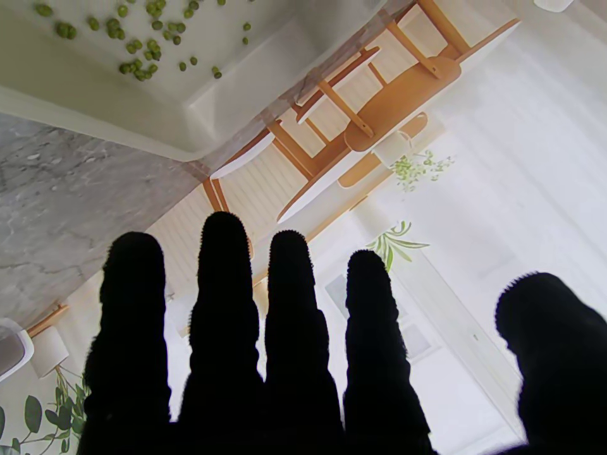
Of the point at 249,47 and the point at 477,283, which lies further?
the point at 477,283

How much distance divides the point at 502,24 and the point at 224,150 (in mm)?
411

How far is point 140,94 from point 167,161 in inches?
6.41

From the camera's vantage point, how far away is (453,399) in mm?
431

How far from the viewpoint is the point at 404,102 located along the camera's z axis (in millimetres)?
475

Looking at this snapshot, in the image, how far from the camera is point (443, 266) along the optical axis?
17.49 inches

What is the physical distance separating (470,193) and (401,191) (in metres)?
0.086

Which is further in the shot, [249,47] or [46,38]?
[249,47]

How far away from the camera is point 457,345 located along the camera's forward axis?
0.434 metres

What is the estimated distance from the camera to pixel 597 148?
405 mm

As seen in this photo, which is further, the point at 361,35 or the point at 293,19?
the point at 361,35

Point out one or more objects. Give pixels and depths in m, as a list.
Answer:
- tray (102, 120): 0.175 m

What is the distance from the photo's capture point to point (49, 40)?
0.162 m

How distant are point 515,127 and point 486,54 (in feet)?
0.358

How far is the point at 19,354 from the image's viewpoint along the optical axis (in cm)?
58.2

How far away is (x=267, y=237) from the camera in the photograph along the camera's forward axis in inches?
20.86

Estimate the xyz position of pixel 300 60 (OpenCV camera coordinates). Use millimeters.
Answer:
(-3, -144, 297)

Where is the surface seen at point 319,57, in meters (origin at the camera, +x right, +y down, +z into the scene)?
(0.014, -0.147, 0.300)
